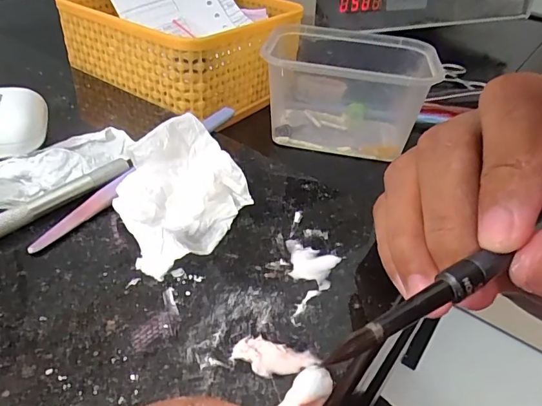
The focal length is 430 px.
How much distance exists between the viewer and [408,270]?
0.13 metres

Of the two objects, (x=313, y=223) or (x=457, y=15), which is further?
(x=457, y=15)

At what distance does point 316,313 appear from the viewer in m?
0.15

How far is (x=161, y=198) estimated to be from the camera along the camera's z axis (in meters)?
0.18

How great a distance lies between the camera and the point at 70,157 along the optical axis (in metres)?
0.20

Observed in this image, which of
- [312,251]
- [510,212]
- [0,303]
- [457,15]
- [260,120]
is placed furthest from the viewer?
[457,15]

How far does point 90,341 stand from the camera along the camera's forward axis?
133mm

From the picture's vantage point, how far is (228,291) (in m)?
0.15

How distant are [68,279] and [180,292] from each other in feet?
0.13

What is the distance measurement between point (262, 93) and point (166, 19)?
0.09 metres

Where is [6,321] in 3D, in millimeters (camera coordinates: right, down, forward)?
(-83, 37, 135)

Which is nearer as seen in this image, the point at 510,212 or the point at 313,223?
the point at 510,212

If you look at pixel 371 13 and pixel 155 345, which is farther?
pixel 371 13

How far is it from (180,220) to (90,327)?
0.175ft

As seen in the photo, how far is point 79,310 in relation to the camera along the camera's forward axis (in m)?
0.14

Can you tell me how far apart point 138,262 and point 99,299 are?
19mm

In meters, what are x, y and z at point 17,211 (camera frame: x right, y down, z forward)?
(-0.098, 0.003, 0.166)

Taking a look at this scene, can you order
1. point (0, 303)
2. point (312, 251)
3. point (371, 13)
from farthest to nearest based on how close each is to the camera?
point (371, 13), point (312, 251), point (0, 303)

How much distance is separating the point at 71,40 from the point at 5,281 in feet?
0.68

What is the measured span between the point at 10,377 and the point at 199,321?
0.06 meters

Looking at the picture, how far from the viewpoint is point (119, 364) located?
0.13 meters

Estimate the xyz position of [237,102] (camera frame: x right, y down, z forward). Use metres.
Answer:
(-0.023, -0.068, 0.294)

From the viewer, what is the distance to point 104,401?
0.12 m
